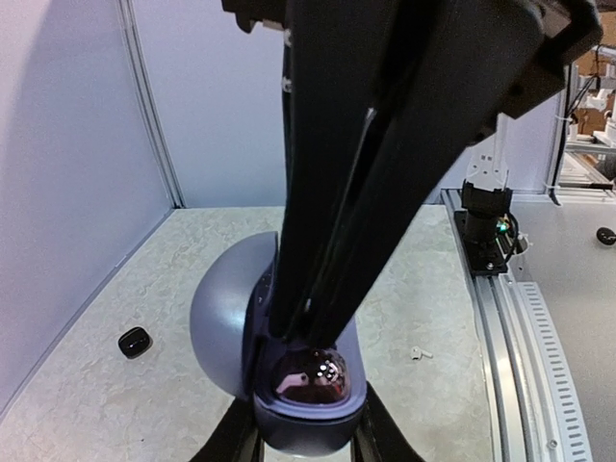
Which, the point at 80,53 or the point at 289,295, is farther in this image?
the point at 80,53

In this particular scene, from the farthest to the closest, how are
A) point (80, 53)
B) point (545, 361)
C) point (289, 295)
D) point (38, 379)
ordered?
1. point (80, 53)
2. point (38, 379)
3. point (545, 361)
4. point (289, 295)

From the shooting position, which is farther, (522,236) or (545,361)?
(522,236)

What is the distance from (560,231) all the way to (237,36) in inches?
32.58

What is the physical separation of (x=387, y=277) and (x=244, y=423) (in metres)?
0.49

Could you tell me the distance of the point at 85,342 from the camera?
0.47 m

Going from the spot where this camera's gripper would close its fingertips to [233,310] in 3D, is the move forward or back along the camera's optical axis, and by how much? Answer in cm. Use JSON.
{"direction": "back", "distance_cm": 2.4}

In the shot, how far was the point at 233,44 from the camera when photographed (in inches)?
25.98

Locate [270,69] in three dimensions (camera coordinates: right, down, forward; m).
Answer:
(-0.077, -0.354, 0.676)

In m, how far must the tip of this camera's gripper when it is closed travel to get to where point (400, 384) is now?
0.33

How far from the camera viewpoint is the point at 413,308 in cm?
46.5

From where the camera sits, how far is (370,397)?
80 mm

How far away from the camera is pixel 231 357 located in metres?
0.06

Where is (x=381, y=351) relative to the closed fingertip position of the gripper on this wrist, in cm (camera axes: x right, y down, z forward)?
(10.2, 11.4, 31.7)

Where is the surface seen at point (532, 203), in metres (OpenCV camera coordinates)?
(0.539, -0.056, 0.648)

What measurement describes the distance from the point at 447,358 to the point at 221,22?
785 mm

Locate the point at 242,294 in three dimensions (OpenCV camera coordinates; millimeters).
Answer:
(-14, 15, 72)

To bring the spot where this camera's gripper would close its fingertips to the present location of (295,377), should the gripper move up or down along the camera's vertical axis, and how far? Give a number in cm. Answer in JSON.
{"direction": "up", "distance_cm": 1.8}

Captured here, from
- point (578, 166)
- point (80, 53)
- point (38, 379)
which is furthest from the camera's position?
point (578, 166)

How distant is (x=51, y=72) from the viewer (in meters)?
0.47

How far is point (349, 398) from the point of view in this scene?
69 millimetres

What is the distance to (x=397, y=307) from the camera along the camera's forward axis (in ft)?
1.55

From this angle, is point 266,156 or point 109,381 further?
point 266,156

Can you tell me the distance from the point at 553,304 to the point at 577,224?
28.5 centimetres

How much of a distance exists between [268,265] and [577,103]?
32.16 inches

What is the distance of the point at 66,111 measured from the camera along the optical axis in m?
0.53

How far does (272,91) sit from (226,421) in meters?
0.73
